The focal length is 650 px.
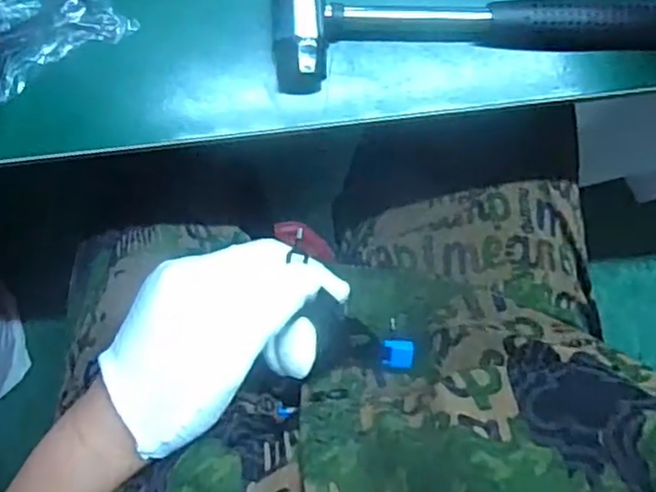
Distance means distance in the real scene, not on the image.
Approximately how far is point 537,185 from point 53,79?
37.8cm

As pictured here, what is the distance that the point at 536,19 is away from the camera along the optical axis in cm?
33.6

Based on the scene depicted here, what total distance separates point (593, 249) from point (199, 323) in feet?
3.299

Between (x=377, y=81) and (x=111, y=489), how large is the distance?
0.792 feet

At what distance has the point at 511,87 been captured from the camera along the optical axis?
1.183 feet

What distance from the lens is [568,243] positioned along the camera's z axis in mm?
543

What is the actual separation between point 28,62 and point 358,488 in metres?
0.267

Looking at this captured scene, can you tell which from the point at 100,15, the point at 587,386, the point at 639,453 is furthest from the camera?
the point at 100,15

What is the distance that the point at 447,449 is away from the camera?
0.259 metres

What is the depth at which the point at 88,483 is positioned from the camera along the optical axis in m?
0.302

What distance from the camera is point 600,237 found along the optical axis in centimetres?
117.3

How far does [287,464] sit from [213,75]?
7.83 inches

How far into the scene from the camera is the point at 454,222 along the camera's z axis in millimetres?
538

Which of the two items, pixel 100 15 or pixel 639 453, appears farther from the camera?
pixel 100 15

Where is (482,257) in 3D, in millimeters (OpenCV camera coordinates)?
(114, 4, 531)

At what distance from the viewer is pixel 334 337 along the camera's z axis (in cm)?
34.9

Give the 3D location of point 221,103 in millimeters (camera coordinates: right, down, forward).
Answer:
(-60, -80, 349)

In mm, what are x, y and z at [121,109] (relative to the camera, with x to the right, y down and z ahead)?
(-117, -77, 344)

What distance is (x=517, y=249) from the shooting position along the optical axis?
530 millimetres

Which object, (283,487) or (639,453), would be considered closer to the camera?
(639,453)

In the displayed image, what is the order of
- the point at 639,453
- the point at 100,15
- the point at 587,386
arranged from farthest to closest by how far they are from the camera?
1. the point at 100,15
2. the point at 587,386
3. the point at 639,453

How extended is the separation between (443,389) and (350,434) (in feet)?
0.151
